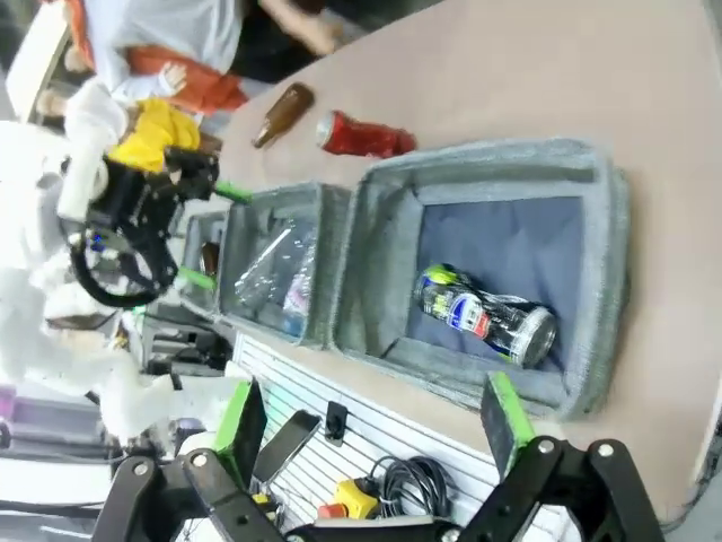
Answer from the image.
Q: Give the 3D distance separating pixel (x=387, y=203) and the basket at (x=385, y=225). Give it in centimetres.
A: roughly 3 centimetres
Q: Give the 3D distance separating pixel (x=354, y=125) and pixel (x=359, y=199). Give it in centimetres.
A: roughly 9 centimetres
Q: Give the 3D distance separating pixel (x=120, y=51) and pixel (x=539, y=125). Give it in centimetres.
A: roughly 122 centimetres
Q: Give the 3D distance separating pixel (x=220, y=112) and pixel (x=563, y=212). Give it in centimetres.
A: roughly 130 centimetres
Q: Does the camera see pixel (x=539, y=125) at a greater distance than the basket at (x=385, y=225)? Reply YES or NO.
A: NO
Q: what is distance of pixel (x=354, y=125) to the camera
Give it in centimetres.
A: roughly 47 centimetres
